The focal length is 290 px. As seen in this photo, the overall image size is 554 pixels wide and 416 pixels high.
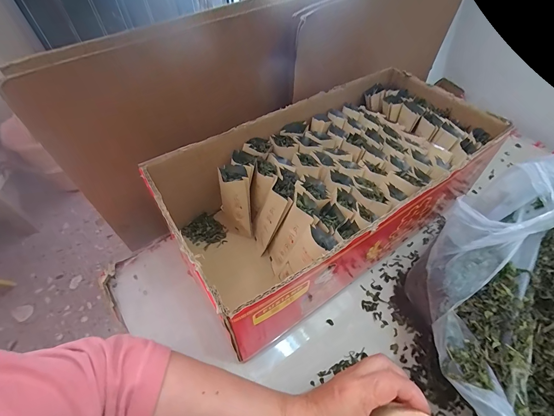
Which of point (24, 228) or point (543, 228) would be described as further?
point (24, 228)

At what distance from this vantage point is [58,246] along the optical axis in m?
1.190

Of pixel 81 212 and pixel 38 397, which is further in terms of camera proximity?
pixel 81 212

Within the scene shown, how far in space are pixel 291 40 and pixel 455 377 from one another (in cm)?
41.6

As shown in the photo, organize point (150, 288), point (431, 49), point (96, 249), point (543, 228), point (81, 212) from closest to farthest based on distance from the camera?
point (543, 228), point (150, 288), point (431, 49), point (96, 249), point (81, 212)

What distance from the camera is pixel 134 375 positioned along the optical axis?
25.9 centimetres

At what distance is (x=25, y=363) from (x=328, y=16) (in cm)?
51.2

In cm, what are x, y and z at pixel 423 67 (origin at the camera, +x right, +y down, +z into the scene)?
(35.0, -33.6, 69.5)

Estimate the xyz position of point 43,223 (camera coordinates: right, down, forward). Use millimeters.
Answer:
(-1034, 70, 1288)

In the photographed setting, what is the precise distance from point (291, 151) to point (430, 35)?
1.562 ft

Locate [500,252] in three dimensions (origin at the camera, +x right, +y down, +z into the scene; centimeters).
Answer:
(23.1, 4.6, 30.1)

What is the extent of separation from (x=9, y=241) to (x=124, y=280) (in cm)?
128.3

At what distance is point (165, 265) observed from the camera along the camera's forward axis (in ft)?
1.379

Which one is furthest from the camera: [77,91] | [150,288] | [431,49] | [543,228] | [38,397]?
[431,49]

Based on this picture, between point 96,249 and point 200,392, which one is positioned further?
point 96,249

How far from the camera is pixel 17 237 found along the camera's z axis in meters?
1.285

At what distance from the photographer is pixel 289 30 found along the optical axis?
377 millimetres

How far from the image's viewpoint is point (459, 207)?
0.320m

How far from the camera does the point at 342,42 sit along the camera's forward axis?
19.62 inches

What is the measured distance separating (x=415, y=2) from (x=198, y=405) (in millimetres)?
705

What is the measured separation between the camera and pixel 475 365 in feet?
0.840

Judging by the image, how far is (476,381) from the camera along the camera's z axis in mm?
249

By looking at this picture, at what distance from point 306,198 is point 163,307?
0.229 metres
